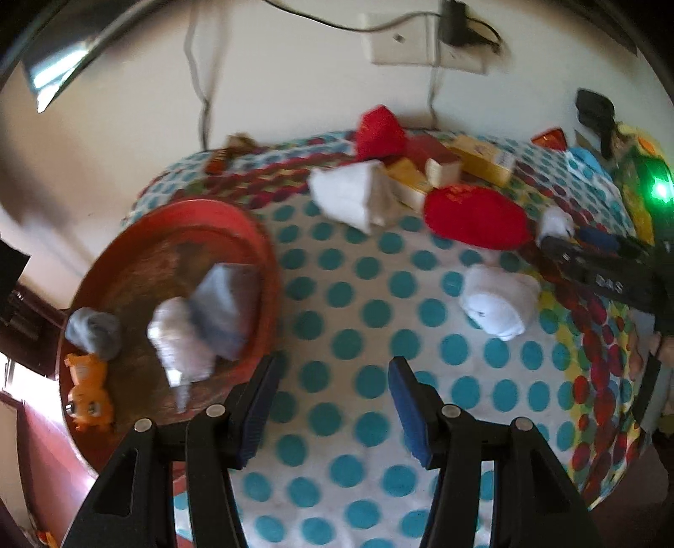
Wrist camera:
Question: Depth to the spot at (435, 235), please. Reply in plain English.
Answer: In camera coordinates, the spot at (435, 235) has a depth of 22.8 cm.

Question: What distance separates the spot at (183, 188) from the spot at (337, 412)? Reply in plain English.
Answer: Measured in 3D, the distance from the spot at (183, 188) to the spot at (337, 412) is 35.5 cm.

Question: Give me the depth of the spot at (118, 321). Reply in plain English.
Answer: The distance from the camera to the spot at (118, 321) is 23.3 cm.

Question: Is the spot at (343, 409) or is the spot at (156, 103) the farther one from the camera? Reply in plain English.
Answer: Of the pair the spot at (343, 409) and the spot at (156, 103), the one farther out is the spot at (156, 103).

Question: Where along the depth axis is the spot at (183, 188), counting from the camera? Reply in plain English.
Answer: The distance between the lens and the spot at (183, 188) is 31.3 cm.

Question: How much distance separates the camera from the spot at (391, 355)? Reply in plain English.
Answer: In camera coordinates, the spot at (391, 355) has a depth of 17.9 cm.

